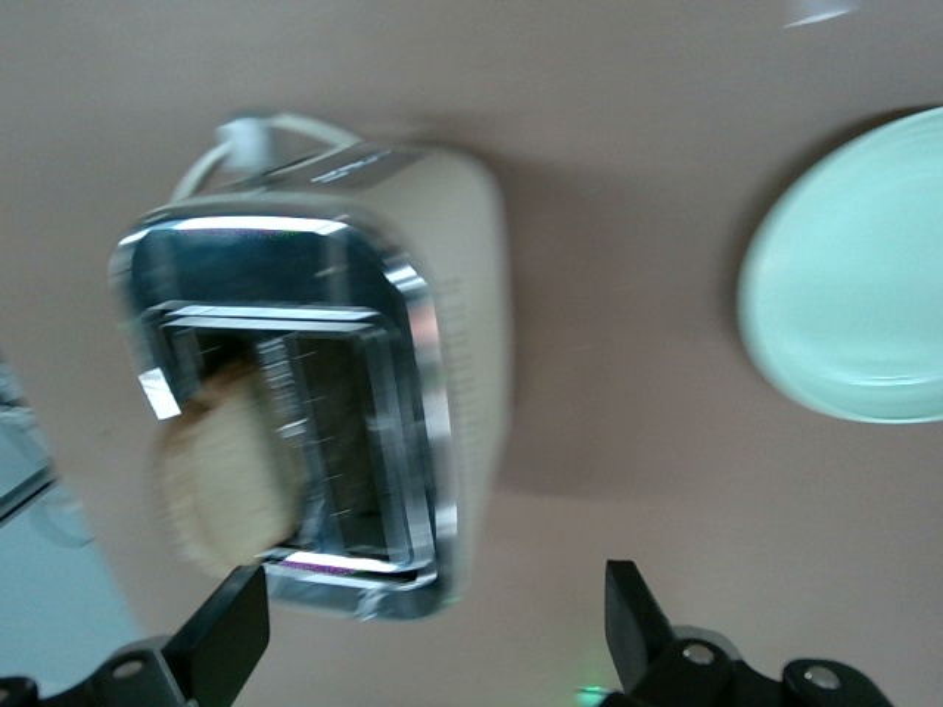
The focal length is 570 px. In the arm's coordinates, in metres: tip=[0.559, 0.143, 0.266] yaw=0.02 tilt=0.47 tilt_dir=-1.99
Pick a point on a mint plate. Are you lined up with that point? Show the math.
Mint plate: pixel (862, 273)
Spot straight below the gripper: (541, 259)
Offset right in the image ~ 0.201 m
Offset up in the image ~ 0.003 m
Image right, in the arm's axes = (cos(yaw), sin(yaw)) = (cos(0.02), sin(0.02)) = (1.000, 0.020)
Image up, in the arm's axes = (-sin(yaw), cos(yaw)) = (-0.020, 1.000)
Move = offset right * image right + offset up * image up = 0.201 * (1.000, 0.020) + 0.003 * (-0.020, 1.000) = (0.201, 0.007) m
Goal = tip + move = (0.559, 0.143) + (0.201, 0.007) = (0.760, 0.150) m
Length of the move = sqrt(0.201**2 + 0.007**2) = 0.201 m
Lined up (within 0.02 m)? 0.201 >= 0.02, so no
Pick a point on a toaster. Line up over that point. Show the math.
Toaster: pixel (318, 391)
Spot straight below the gripper: (541, 259)
Offset right in the image ~ -0.090 m
Offset up in the image ~ -0.012 m
Image right, in the arm's axes = (cos(yaw), sin(yaw)) = (cos(0.02), sin(0.02)) = (1.000, 0.020)
Image up, in the arm's axes = (-sin(yaw), cos(yaw)) = (-0.020, 1.000)
Move = offset right * image right + offset up * image up = -0.090 * (1.000, 0.020) + (-0.012) * (-0.020, 1.000) = (-0.090, -0.014) m
Goal = tip + move = (0.559, 0.143) + (-0.090, -0.014) = (0.469, 0.129) m
Length of the move = sqrt((-0.090)**2 + (-0.014)**2) = 0.091 m
Lined up already (within 0.02 m)? 0.091 >= 0.02, so no
